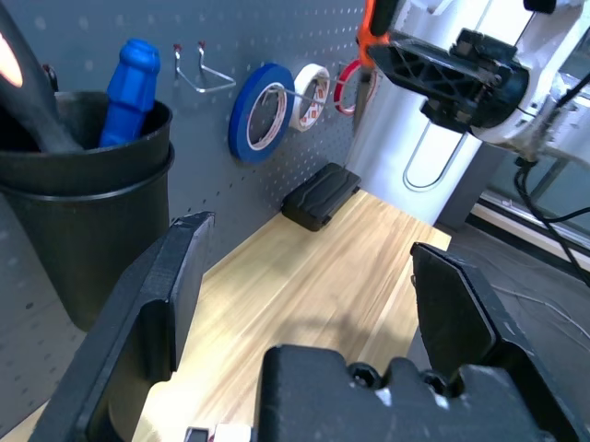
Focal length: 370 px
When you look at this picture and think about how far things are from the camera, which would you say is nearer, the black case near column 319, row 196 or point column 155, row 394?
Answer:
point column 155, row 394
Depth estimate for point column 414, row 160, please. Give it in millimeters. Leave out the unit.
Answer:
1024
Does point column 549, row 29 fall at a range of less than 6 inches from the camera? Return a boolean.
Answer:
False
